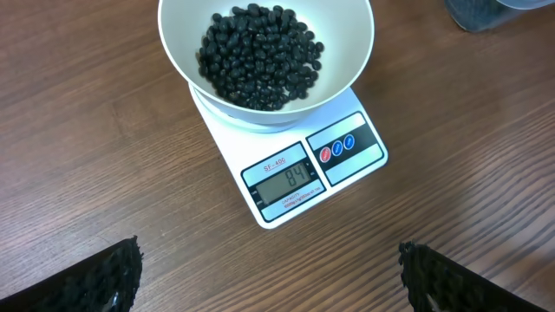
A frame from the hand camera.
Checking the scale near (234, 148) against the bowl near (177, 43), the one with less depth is the bowl.
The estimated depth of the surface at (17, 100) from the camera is 0.285 metres.
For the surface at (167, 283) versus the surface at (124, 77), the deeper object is the surface at (124, 77).
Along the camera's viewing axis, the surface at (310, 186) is 0.275 metres out.
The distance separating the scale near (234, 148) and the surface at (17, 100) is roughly 0.230 metres.
